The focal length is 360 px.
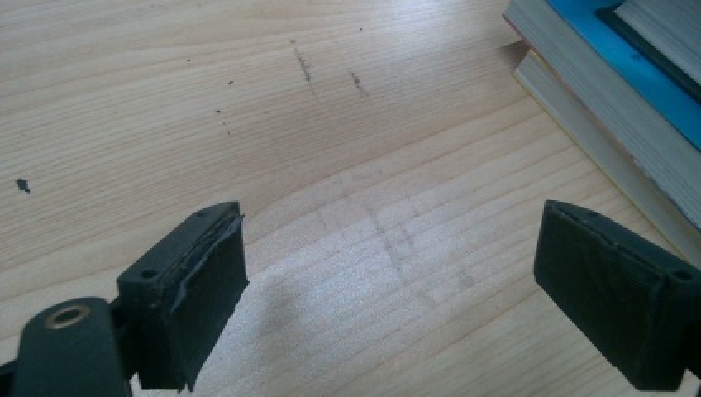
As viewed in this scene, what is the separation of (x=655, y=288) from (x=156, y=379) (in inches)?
3.53

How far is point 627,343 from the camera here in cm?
6.8

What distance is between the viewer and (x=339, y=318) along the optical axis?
0.12 metres

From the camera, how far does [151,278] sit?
60mm

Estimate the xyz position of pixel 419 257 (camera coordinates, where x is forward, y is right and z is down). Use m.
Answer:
(0.133, 0.026, 0.022)

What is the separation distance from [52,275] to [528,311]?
0.17 meters

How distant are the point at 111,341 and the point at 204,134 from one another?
0.12 metres

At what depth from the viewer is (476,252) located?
13.4cm

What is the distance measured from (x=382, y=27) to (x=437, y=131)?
69 millimetres

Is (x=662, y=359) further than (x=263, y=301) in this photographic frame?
No

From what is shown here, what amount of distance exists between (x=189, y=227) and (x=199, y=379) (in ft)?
0.22

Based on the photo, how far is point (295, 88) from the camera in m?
0.17

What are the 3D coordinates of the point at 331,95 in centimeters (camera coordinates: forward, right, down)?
(16.6, -0.8, -4.7)

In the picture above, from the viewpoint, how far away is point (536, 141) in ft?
0.52

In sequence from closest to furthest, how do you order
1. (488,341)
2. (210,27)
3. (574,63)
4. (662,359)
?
(662,359) → (488,341) → (574,63) → (210,27)

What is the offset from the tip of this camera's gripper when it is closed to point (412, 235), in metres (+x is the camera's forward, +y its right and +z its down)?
(0.024, 0.013, 0.008)

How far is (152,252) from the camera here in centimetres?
6.8

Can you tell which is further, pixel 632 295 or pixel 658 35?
pixel 658 35

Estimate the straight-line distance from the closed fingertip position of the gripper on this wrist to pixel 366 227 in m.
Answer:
0.03

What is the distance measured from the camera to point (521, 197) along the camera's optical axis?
14.5cm

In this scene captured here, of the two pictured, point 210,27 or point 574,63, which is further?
point 210,27

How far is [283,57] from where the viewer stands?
0.17 metres

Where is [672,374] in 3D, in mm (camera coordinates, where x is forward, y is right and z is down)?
(64, 58, 32)

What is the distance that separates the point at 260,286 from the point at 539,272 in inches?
3.52

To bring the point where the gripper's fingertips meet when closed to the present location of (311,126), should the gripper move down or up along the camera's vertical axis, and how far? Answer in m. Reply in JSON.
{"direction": "up", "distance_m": 0.038}

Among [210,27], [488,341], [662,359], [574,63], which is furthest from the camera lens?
[210,27]

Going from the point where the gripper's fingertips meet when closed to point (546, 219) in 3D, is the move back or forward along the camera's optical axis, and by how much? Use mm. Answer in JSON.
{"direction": "back", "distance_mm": 24}
